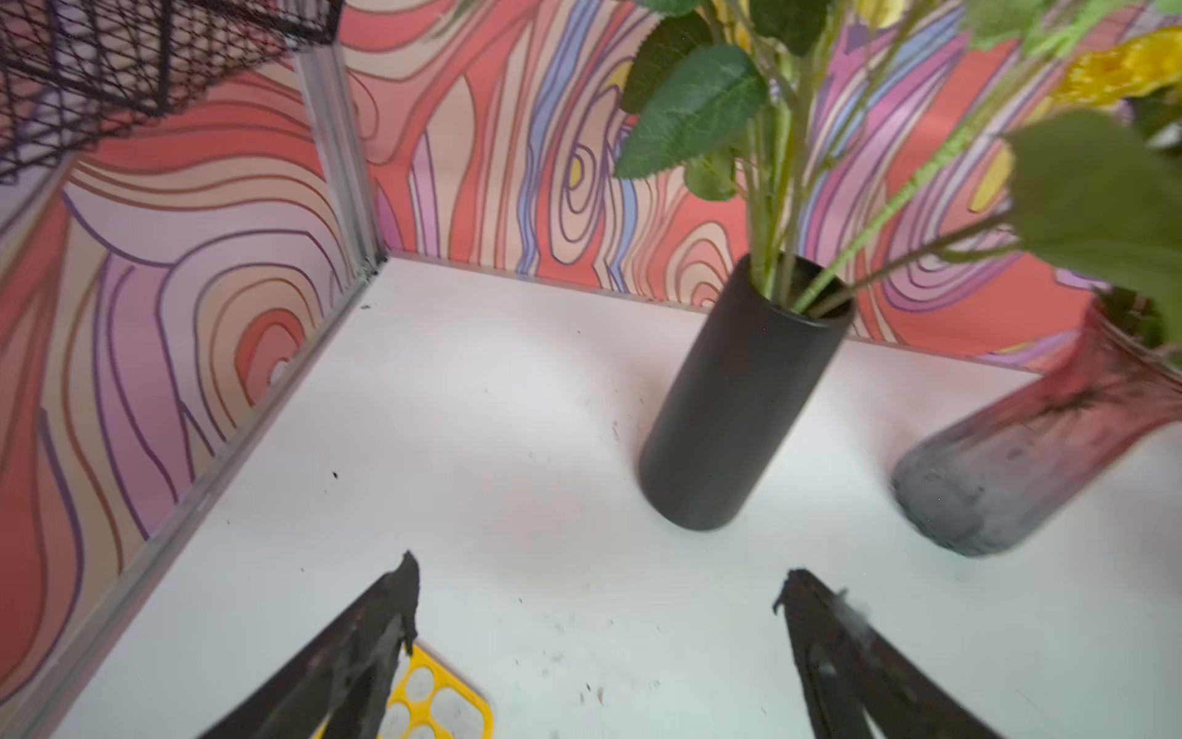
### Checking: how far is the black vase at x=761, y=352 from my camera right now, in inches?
I'd estimate 9.3 inches.

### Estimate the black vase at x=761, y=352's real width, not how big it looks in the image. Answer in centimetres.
Looks like 7.9 centimetres.

